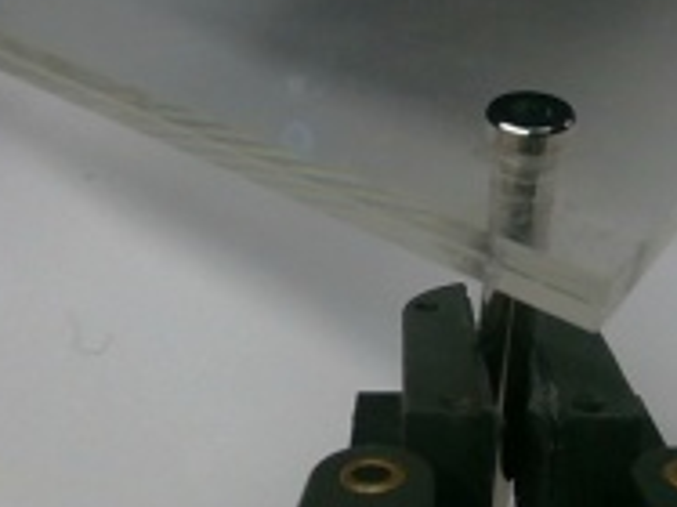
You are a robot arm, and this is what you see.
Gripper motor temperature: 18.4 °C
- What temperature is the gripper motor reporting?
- The gripper motor is reporting 18.4 °C.
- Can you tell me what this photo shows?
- A corner of a transparent sheet with a shiny, round-topped metal post sits just above a pair of dark gripper jaws, with a pale surface behind them.
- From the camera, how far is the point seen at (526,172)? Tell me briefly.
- The point seen at (526,172) sits about 7.0 cm away.
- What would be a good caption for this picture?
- Dark gripper jaws beneath the corner of a clear panel with a shiny metal post.
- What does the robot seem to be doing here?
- It seems to be gripping or lining up with the metal post at the corner of the clear panel.
